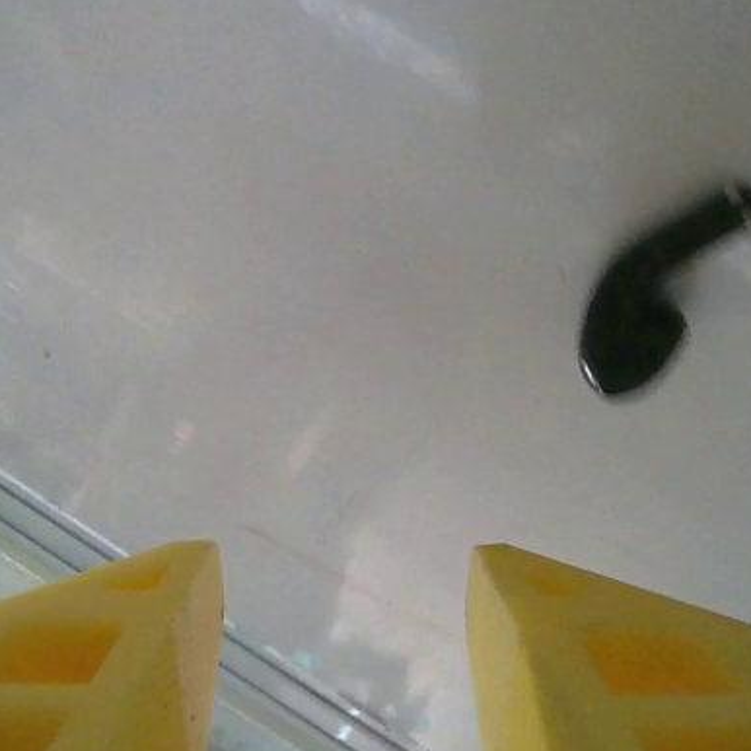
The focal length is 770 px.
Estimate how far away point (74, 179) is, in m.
0.148
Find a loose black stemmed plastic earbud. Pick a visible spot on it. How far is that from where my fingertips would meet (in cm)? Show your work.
Where the fingertips would meet: pixel (345, 576), depth ≈ 9.4 cm
Loose black stemmed plastic earbud: pixel (639, 314), depth ≈ 10.4 cm
Forward = object depth − fingertip depth = 10.4 − 9.4 = 1.0 cm
Right of the fingertips ≈ 4.0 cm
Down from the fingertips ≈ -3.2 cm
Distance = √(forward² + right² + down²) = √(1.0² + 4.0² + (-3.2)²) = 5.2 cm
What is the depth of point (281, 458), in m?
0.179
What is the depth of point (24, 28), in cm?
12.9
